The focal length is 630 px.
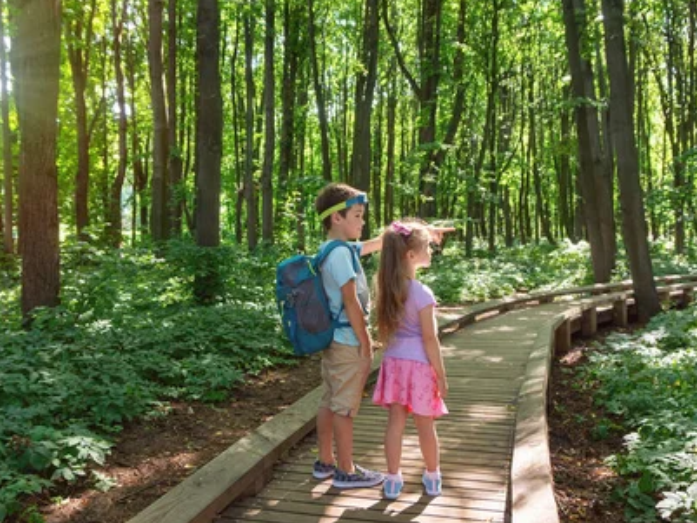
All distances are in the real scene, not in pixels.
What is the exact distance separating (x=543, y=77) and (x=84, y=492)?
97.0ft

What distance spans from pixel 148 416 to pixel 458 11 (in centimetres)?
2090

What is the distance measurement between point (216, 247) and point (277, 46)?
19.8 metres

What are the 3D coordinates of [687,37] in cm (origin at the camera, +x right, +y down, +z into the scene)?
(1363, -901, 2550)

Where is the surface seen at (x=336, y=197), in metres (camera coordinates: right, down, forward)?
(-0.08, -0.41, 4.09)

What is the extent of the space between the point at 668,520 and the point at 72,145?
2683 cm

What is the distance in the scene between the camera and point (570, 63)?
14.4m

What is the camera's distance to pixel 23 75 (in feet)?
26.1

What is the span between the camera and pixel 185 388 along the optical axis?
6.54 m

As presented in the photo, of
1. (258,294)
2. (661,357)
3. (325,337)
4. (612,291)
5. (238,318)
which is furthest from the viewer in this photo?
(612,291)

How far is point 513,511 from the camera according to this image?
3609mm

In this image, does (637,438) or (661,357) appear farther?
(661,357)

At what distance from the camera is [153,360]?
6934mm

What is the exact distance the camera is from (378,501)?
163 inches

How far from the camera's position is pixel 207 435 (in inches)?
219

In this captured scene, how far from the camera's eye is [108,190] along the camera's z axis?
30.5 metres

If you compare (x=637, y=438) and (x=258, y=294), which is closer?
(x=637, y=438)

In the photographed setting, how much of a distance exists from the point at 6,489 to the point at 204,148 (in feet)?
25.6

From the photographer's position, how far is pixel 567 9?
14.2 metres

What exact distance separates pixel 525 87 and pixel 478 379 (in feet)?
85.0

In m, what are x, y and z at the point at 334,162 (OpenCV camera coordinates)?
(-0.94, -6.67, 42.79)

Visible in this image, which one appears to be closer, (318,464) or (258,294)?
(318,464)

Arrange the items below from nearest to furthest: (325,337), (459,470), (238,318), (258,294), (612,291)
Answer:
(325,337), (459,470), (238,318), (258,294), (612,291)
